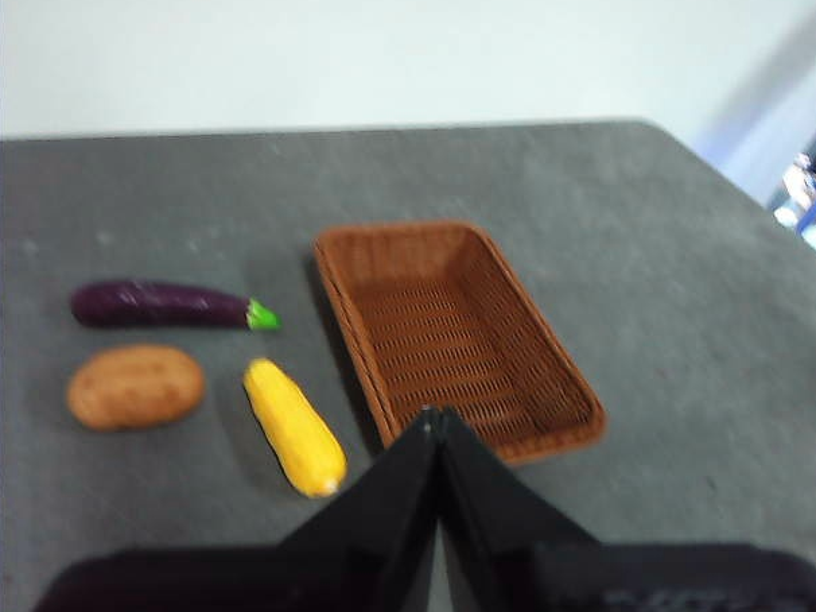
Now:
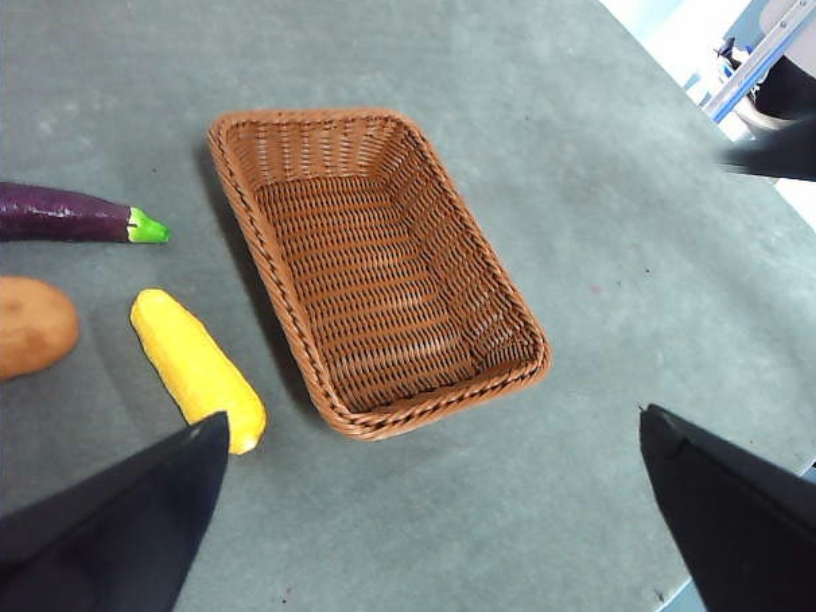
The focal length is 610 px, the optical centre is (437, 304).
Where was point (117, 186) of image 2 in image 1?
[243, 287]
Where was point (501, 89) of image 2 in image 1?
[568, 206]
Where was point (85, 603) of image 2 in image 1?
on the gripper
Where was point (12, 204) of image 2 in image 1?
[164, 298]
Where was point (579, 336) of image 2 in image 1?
[645, 414]
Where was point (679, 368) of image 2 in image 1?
[754, 449]
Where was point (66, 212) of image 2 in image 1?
[203, 303]
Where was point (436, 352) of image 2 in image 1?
[501, 420]
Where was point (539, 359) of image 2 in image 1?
[594, 423]
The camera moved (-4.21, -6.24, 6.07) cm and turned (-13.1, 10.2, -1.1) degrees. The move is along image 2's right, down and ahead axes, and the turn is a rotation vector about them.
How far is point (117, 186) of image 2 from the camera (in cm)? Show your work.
Match in image 1: (243, 287)
Lens distortion: small
Corrected for the turn = (243, 287) rotated by (13.1, -10.2, 1.1) degrees = (106, 131)
Disparity in y = 131 - 186 = -55 px
Pixels from centre = 131 - 304 = -173 px
Depth = (focal length * move down - pixels from centre * move ahead) / disparity = (610 * (-6.24) - (-173) * 6.07) / (-55) = (-3806.4 - (-1050.11)) / (-55) = -2756.29 / (-55) = 50.1 cm
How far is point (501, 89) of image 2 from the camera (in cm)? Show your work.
Match in image 1: (568, 206)
Lens distortion: small
Corrected for the turn = (568, 206) rotated by (13.1, -10.2, 1.1) degrees = (465, 60)
Disparity in x = 465 - 501 = -36 px
Pixels from centre = 465 - 437 = 28 px
Depth = (focal length * move right - pixels from centre * move ahead) / disparity = (610 * (-4.21) - 28 * 6.07) / (-36) = (-2568.1 - 169.96) / (-36) = -2738.06 / (-36) = 76.1 cm
